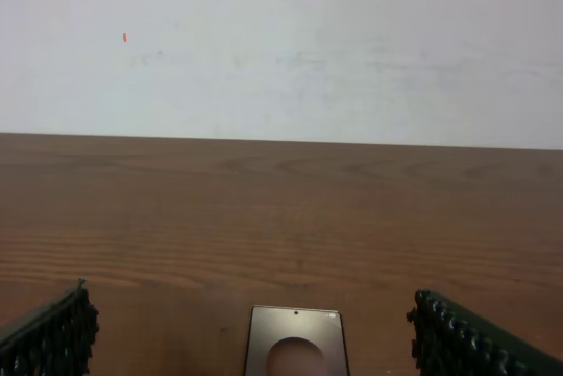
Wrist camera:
end effector line-up move for the phone @ (296, 345): 1.0 inches right, then 6.1 inches down
the phone @ (296, 345) approach depth from the fingertips: 4.4 inches
